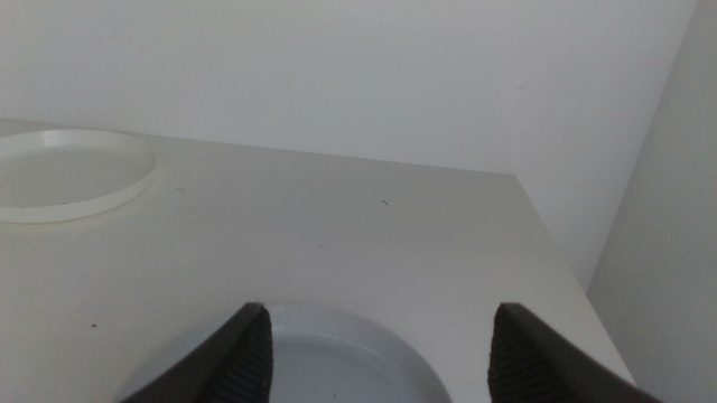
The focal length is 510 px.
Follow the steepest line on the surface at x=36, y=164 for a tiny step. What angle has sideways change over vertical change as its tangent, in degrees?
89 deg
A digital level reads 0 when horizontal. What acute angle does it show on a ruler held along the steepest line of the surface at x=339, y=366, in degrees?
2 deg
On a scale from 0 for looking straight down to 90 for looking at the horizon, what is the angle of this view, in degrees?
62 deg
